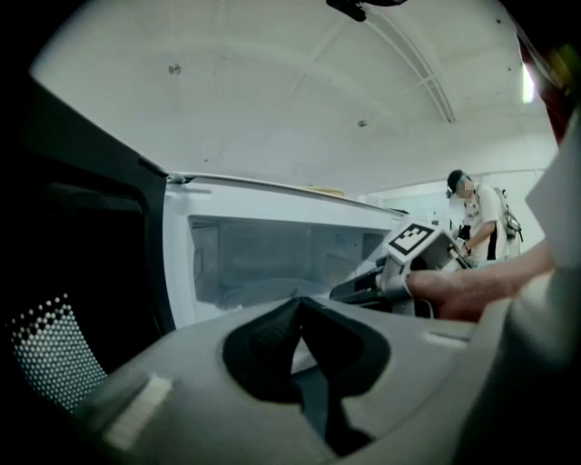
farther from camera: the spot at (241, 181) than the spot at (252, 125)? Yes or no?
no
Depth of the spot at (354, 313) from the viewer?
about 7.4cm
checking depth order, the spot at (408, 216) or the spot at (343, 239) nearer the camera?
the spot at (408, 216)
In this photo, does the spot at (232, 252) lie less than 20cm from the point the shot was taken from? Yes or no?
no
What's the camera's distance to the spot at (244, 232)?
about 36.8cm
